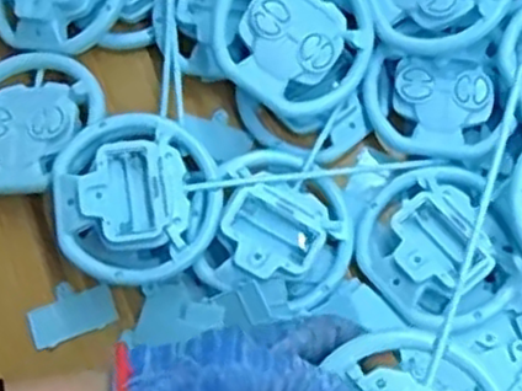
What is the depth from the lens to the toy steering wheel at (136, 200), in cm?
50.7
